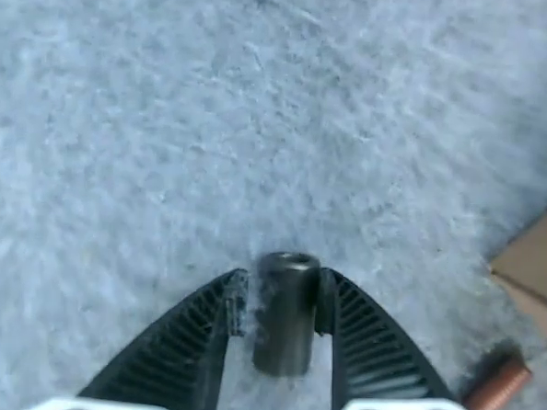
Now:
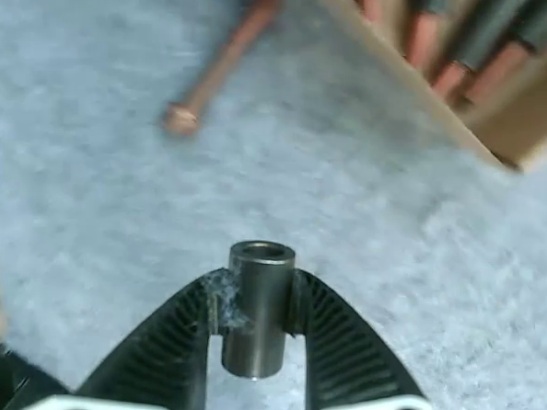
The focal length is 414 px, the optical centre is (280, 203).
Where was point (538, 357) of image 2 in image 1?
out of view
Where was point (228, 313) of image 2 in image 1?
moved
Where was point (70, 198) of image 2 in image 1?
out of view
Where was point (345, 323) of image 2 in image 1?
on the gripper
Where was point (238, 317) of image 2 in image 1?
moved
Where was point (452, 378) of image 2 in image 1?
out of view
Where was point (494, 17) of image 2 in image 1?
out of view
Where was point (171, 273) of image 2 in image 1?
out of view
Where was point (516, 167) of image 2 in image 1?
out of view
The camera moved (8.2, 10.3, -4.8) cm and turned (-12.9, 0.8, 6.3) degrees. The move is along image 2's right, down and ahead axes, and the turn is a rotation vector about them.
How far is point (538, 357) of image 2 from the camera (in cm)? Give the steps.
Same point in image 1: out of view, so can't triangulate
Depth: about 24.9 cm
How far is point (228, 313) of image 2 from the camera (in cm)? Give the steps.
Same point in image 1: it moved, so can't triangulate
Depth: about 11.2 cm
